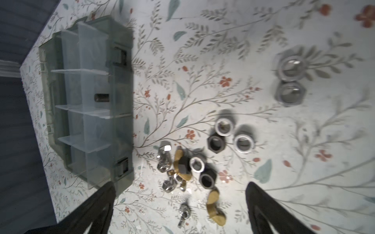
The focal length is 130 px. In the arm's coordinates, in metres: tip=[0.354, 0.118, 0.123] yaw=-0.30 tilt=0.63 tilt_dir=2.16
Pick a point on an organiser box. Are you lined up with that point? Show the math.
Organiser box: at (121, 113)
Where the gripper would land, going straight down: (214, 147)
Error right in the image ≈ -0.162 m
Error up in the image ≈ 0.040 m
Image right, in the arm's axes = (cos(yaw), sin(yaw)) = (cos(-0.30), sin(-0.30)) = (0.955, -0.296)
Image up, in the arm's axes = (-sin(yaw), cos(yaw)) = (0.296, 0.955)
Move = error right × image right + error up × image up = -0.162 × (0.955, -0.296) + 0.040 × (0.296, 0.955) = (-0.143, 0.086) m
Target = tip + move = (0.354, 0.118) + (-0.143, 0.086) = (0.211, 0.204) m
Distance to move = √((-0.143)² + 0.086²) = 0.167 m
Lined up (within 0.02 m)? 0.167 ≥ 0.02, so no
